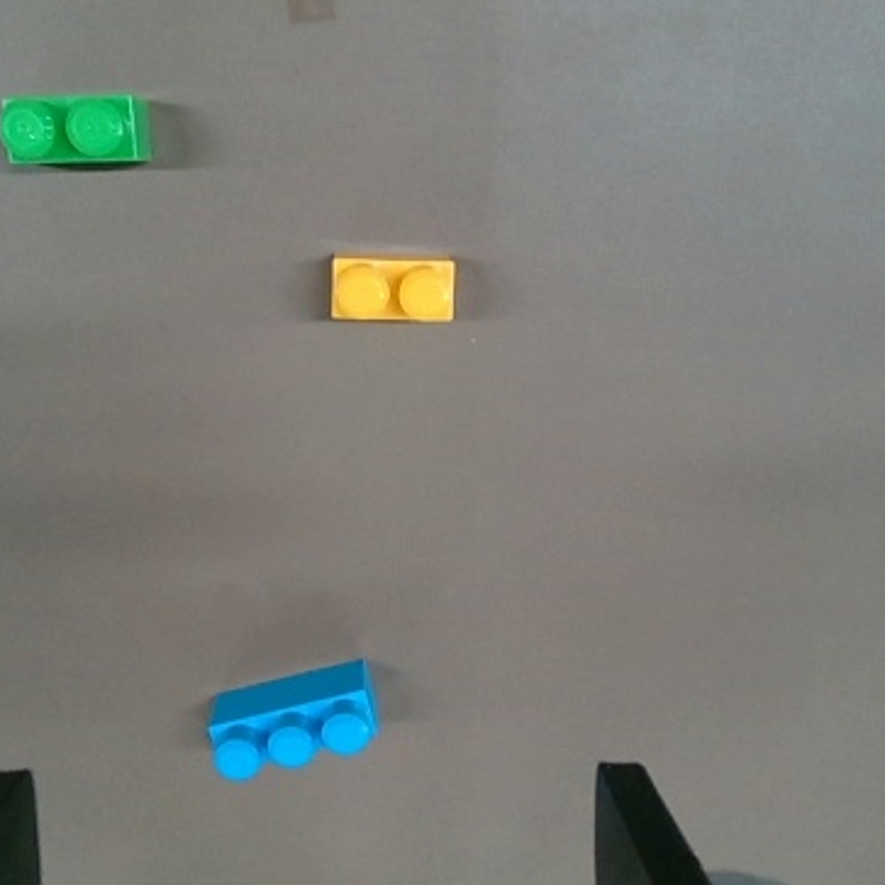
> Guess how far the yellow block at pixel (393,291) is from the lens. Answer in mm. No need to be exact.
501
> 20 mm of clearance, enough for the yellow block at pixel (393,291)? Reply YES or NO.
NO.
> longest dimension the yellow block at pixel (393,291)
Answer in mm. No need to be exact.
63
> Estimate depth: the table at pixel (315,830). Answer in mm. No need to be exact.
618
